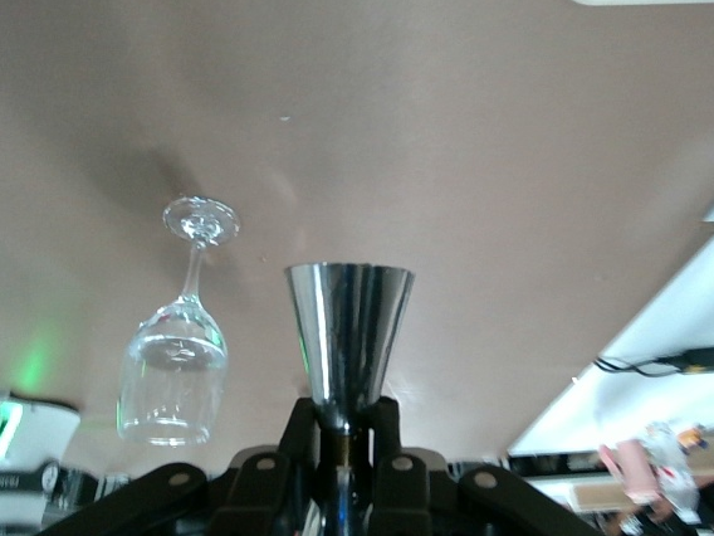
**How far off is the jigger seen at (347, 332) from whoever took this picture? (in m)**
The camera is 0.134 metres from the jigger seen at (347, 332).

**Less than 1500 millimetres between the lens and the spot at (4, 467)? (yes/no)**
yes

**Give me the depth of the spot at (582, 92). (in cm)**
Around 34.5 centimetres.

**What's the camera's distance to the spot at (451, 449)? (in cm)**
Around 135.2 centimetres.

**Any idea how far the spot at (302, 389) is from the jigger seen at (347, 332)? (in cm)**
Approximately 76.8 centimetres.

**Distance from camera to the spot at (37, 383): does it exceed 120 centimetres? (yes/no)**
no

